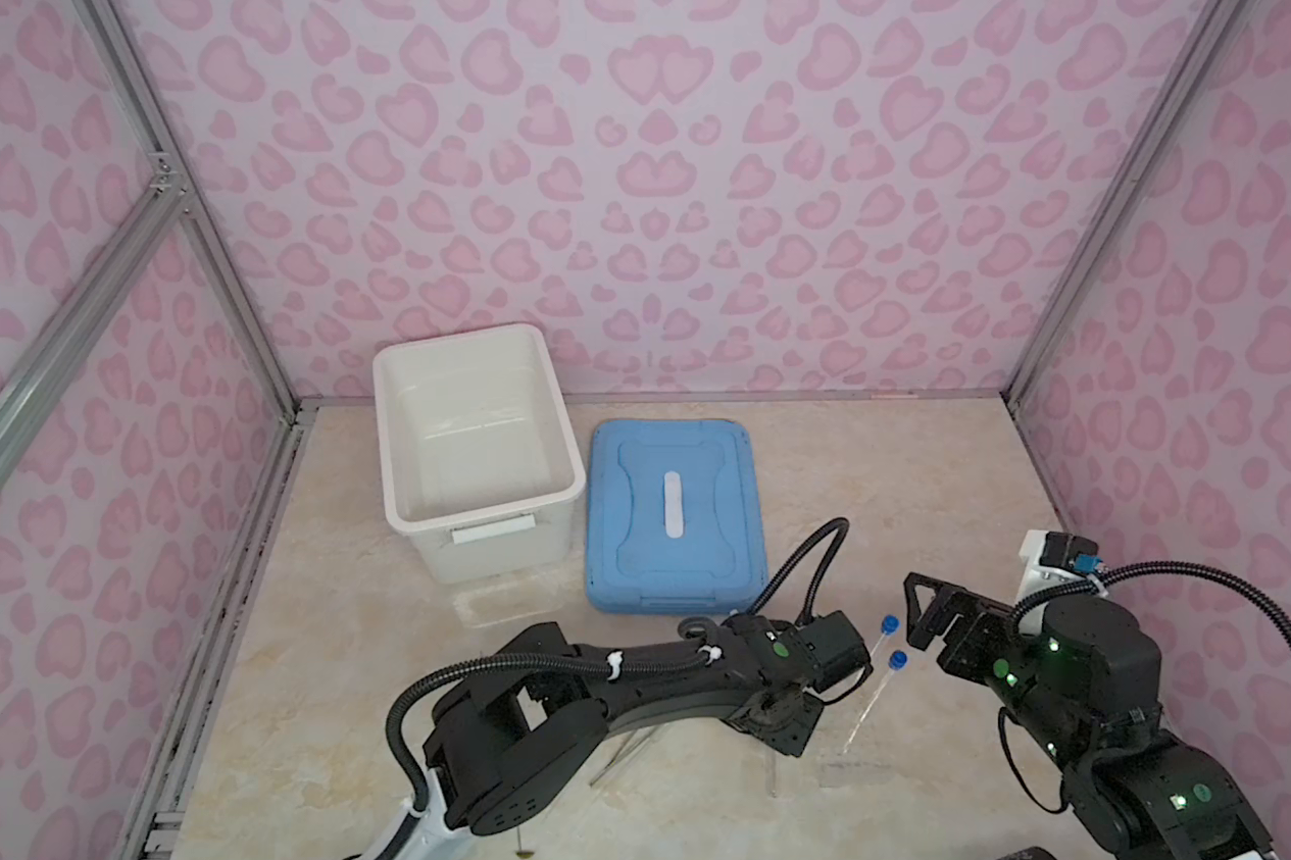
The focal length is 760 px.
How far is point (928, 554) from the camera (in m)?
1.045
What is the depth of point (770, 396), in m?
1.250
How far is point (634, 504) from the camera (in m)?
1.085
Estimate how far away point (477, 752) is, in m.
0.517
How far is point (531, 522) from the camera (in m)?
0.880
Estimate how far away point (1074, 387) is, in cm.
113.9
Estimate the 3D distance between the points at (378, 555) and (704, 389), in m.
0.575
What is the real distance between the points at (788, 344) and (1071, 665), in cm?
74.2
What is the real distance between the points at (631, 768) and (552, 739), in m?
0.412
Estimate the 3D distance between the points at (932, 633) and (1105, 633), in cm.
15.2
